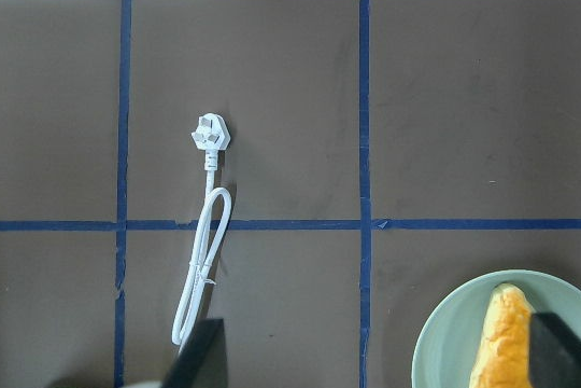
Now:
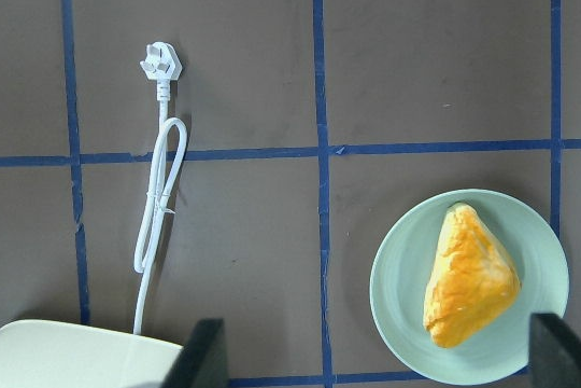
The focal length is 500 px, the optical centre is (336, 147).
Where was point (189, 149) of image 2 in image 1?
[233, 218]
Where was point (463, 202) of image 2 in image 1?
[510, 282]
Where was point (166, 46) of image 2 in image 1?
[216, 118]
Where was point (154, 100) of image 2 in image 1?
[202, 170]
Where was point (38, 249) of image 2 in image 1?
[77, 315]
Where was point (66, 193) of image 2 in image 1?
[109, 259]
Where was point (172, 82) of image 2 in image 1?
[220, 152]
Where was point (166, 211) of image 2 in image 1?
[206, 281]
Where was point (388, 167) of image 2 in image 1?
[432, 243]
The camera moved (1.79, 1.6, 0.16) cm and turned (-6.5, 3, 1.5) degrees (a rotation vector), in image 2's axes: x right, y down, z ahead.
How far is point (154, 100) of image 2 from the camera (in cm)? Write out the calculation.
Same point in image 1: (202, 170)
Lens distortion: small
Corrected for the turn = (202, 170) rotated by (6.5, -3, -1.5) degrees = (173, 117)
Parallax in x = 173 − 154 = 19 px
Pixels from centre = 173 − 336 = -163 px
Depth = (focal length × move right − pixels from centre × move ahead) ÷ parallax = (500 × 1.79 − (-163) × 0.16) ÷ 19 = (895 − (-26.08)) ÷ 19 = 921.08 ÷ 19 = 48.5 cm
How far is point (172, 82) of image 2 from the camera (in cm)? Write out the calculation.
Same point in image 1: (220, 152)
Lens distortion: small
Corrected for the turn = (220, 152) rotated by (6.5, -3, -1.5) degrees = (191, 98)
Parallax in x = 191 − 172 = 19 px
Pixels from centre = 191 − 336 = -145 px
Depth = (focal length × move right − pixels from centre × move ahead) ÷ parallax = (500 × 1.79 − (-145) × 0.16) ÷ 19 = (895 − (-23.2)) ÷ 19 = 918.2 ÷ 19 = 48.3 cm
